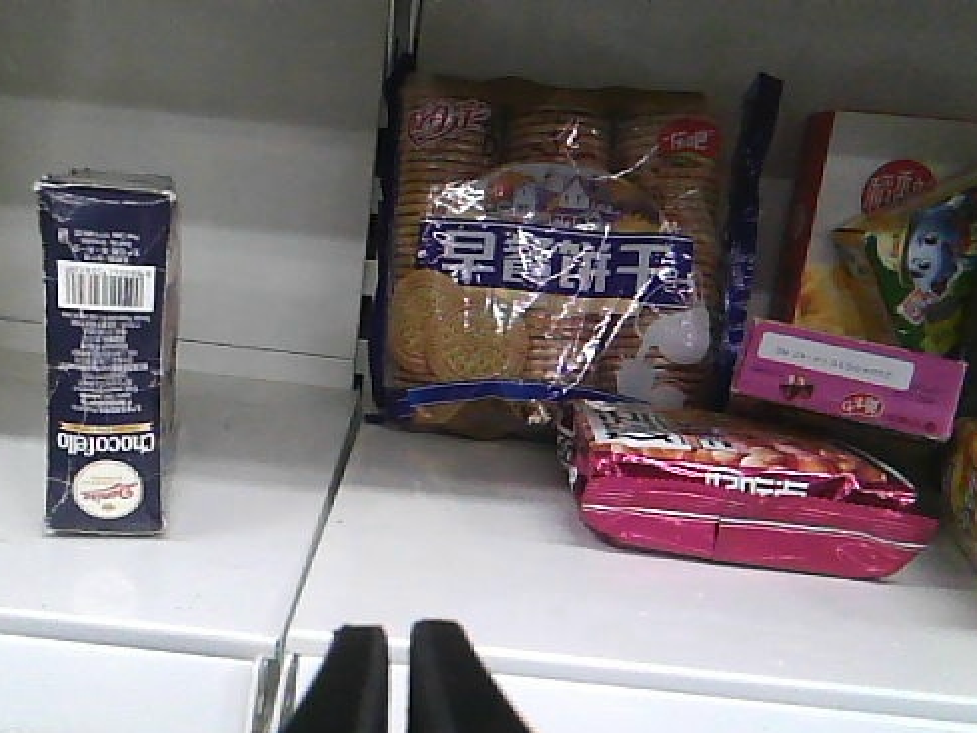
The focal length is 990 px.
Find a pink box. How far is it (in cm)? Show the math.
Position in the image: (895, 389)
Opposite edges: (839, 418), (856, 341)
Span in the image = √((856 − 839)² + (418 − 341)²) = 79 px
Physical span ≈ 3.2 cm
Depth = focal length × physical span / span in the image = 990 × 3.2 / 79 = 40.1 cm
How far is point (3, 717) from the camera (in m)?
0.30
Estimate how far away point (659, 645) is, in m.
0.30
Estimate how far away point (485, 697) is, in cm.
9.6
